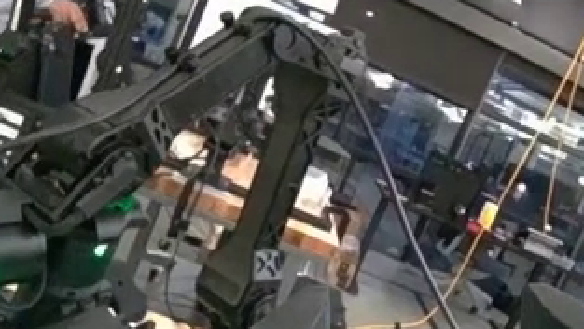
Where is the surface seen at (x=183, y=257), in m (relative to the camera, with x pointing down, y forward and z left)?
(0.478, 3.178, 0.537)

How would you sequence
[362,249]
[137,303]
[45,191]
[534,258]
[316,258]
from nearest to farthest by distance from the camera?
1. [45,191]
2. [137,303]
3. [316,258]
4. [534,258]
5. [362,249]

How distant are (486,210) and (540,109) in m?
1.133

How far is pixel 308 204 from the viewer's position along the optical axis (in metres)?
1.970

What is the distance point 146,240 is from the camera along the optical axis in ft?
8.164

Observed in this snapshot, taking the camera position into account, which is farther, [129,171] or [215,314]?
[215,314]

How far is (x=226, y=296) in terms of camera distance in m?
0.630

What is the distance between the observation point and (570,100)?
4.685 meters

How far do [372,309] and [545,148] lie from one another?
203.9 cm

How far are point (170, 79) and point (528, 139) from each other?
4759 mm

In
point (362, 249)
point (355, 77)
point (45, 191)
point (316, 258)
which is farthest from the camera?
point (362, 249)

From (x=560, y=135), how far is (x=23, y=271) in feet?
16.231

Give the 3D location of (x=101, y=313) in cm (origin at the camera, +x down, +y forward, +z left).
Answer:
(11.7, 49.1, 14.6)

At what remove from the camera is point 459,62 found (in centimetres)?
482.9

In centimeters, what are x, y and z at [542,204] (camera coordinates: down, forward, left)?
(32.8, 478.6, -208.9)

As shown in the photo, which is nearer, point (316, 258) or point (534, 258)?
point (316, 258)

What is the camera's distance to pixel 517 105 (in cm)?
480.4

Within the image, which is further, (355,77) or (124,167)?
(355,77)

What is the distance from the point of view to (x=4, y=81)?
1794 millimetres

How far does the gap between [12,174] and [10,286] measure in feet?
0.275

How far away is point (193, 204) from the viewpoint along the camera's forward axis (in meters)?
1.679

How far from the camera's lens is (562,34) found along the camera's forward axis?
4.693 m

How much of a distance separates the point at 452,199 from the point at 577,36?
1769 millimetres
